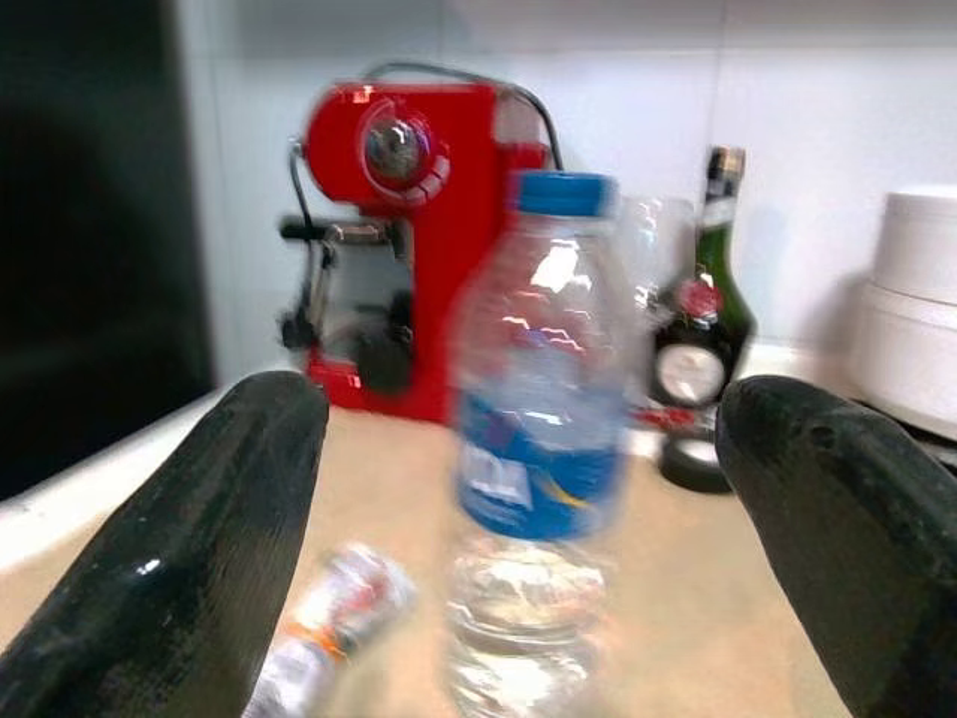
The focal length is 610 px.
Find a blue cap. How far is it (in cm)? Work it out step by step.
Position in the image: (546, 193)
Edges: (519, 190), (612, 197)
Apparent span = sqrt((612 - 519)^2 + (197 - 190)^2) = 93 px
True span ≈ 3.0 cm
Distance = focal length * true span / apparent span = 610 * 3.0 / 93 = 19.7 cm
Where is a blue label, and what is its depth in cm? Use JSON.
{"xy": [524, 489], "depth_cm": 18.7}
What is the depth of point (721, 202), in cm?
54.1
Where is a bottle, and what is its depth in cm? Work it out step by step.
Position in the image: (540, 362)
Edges: (460, 443), (619, 447)
Apparent span = sqrt((619 - 460)^2 + (447 - 443)^2) = 159 px
True span ≈ 5.1 cm
Distance = focal length * true span / apparent span = 610 * 5.1 / 159 = 19.6 cm
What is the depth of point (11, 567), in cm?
32.3
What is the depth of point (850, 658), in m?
0.07
